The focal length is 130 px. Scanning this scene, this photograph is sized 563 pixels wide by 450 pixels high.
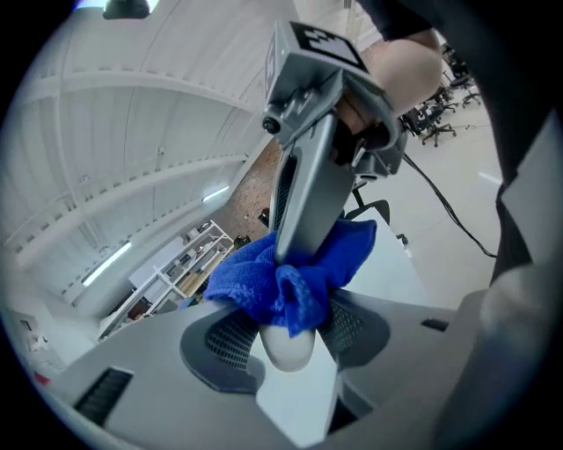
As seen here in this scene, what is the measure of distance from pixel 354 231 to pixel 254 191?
499.4 centimetres

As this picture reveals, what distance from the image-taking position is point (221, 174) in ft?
13.08

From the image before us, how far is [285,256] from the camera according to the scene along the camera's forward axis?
3.90 inches

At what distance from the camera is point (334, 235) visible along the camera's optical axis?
11.2 centimetres

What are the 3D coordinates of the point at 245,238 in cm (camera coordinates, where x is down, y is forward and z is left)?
(29.7, 237.8, 69.2)

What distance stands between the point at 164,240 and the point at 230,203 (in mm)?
3004

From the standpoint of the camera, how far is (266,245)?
4.48 inches

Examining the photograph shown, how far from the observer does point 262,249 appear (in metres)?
0.11

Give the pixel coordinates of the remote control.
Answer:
(289, 349)

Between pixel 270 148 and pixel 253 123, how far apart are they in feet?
3.42

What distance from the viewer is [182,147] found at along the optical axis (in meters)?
1.86

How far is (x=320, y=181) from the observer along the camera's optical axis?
0.08 metres

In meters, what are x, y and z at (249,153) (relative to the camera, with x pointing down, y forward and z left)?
(-2.511, 4.405, 1.233)

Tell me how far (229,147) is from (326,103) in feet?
13.06

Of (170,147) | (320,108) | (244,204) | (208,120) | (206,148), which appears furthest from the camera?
(244,204)

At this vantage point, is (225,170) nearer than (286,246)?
No

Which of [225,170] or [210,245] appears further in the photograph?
[225,170]

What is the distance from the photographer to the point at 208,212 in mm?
4283
